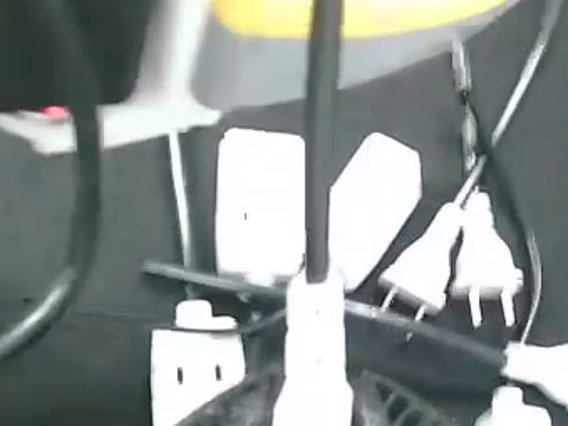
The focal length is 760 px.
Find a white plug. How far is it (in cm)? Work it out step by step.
Pixel: (490, 275)
Opposite edges: (458, 255), (513, 264)
Size in pixels = sqrt((513 - 458)^2 + (264 - 255)^2) = 56 px
Real size: about 2.1 cm
Depth = focal length * real size / size in pixels = 760 * 2.1 / 56 = 28.5 cm
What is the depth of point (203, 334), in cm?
24.8
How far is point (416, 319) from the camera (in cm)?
27.7
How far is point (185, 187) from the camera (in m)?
0.269
